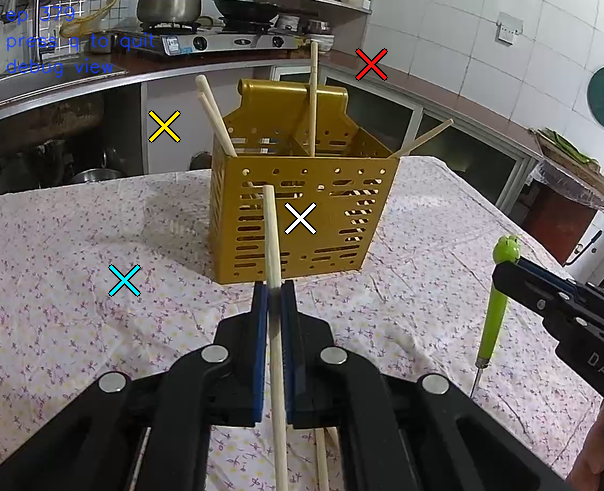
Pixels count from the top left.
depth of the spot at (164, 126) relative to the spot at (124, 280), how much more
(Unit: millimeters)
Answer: approx. 720 millimeters
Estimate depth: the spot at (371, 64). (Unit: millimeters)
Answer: approx. 1610 millimeters
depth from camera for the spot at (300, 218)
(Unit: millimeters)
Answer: approx. 278 millimeters
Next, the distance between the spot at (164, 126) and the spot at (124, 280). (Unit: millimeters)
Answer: approx. 893 millimeters
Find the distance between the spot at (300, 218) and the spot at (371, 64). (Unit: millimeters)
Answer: approx. 1700 millimeters
